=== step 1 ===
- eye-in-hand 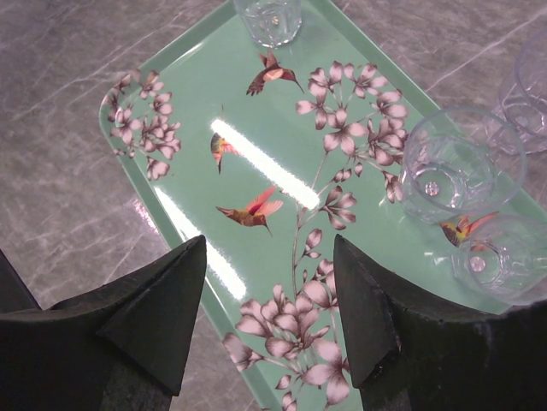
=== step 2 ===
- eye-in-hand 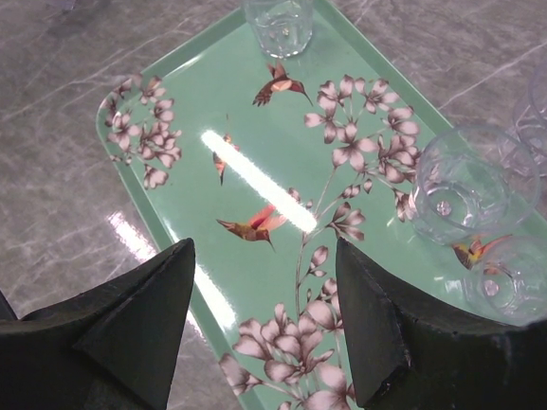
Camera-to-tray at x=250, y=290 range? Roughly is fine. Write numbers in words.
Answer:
Thirty-six centimetres.
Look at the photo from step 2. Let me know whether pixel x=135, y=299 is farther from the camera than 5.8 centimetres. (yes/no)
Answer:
Yes.
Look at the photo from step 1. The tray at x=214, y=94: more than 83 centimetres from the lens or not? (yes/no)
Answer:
No.
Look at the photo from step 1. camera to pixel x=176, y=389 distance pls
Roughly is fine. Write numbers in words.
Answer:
Eleven centimetres.
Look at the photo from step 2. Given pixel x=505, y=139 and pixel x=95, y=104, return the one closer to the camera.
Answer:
Pixel x=505, y=139.
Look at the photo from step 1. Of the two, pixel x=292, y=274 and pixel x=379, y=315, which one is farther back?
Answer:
Pixel x=292, y=274.
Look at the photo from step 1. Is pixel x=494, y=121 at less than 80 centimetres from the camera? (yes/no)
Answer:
Yes.
